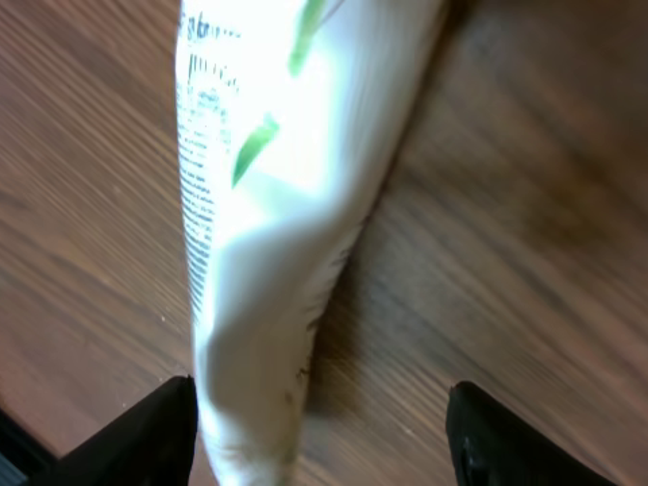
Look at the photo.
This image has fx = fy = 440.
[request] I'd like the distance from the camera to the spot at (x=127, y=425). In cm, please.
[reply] 7.0 centimetres.
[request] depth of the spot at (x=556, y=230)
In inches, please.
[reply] Around 4.4 inches.
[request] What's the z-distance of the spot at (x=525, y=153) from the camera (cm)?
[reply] Roughly 10.8 centimetres.
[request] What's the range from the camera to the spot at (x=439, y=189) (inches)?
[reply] It's about 4.8 inches away.
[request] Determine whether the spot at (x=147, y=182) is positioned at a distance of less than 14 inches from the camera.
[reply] Yes.
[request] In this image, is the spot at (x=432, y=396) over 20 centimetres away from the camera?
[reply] No.
